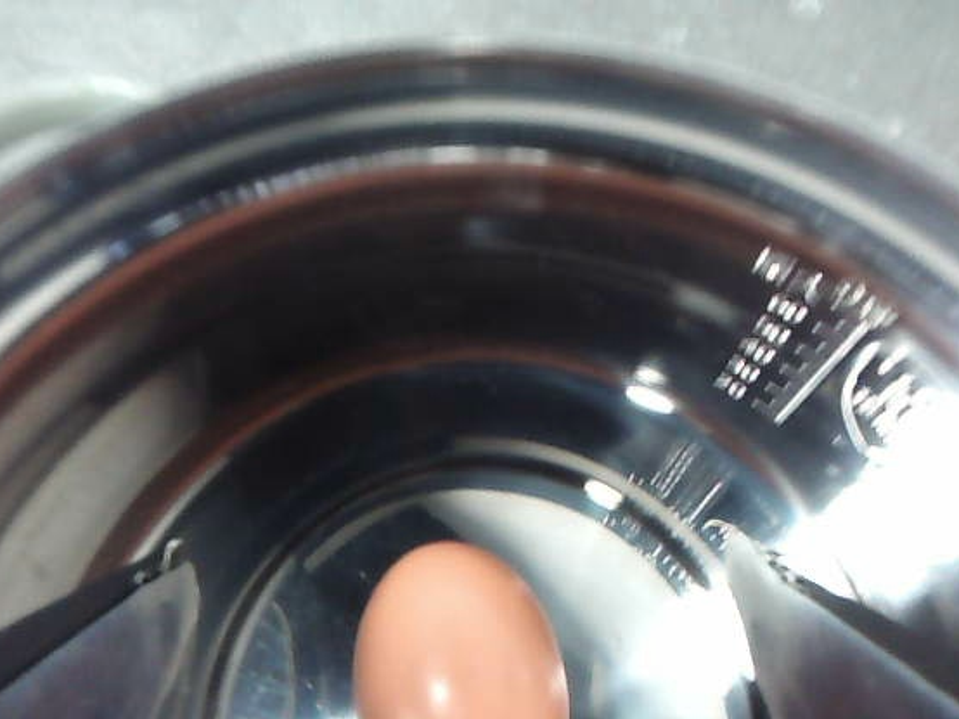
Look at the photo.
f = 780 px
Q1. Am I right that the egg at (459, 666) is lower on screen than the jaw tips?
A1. Yes.

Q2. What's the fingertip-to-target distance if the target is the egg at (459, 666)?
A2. 0.9 in from the fingertips.

